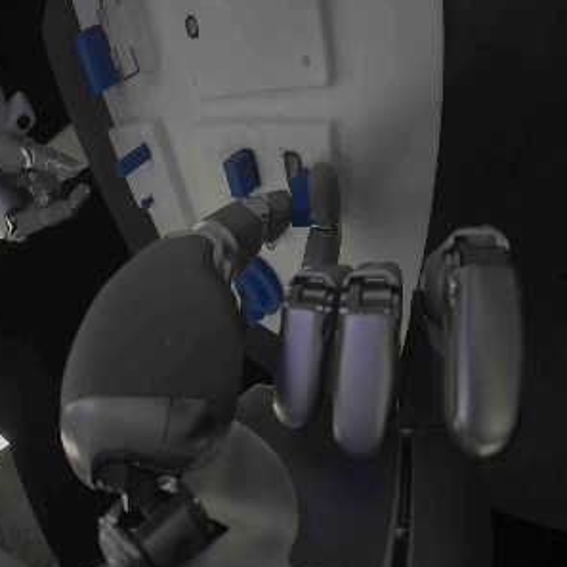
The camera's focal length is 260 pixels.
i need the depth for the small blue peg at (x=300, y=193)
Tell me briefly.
Approximately 13.0 centimeters.
